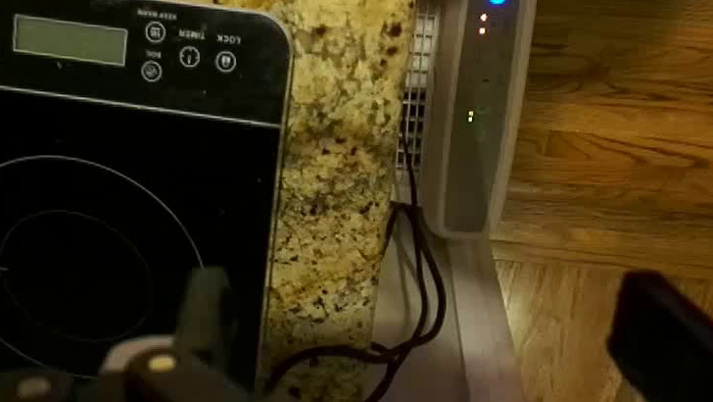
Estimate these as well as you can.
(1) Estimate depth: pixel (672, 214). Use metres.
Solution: The camera is 1.6 m from pixel (672, 214).
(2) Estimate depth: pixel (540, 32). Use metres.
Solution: The camera is 1.5 m from pixel (540, 32).
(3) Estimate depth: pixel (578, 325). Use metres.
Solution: The camera is 1.8 m from pixel (578, 325).
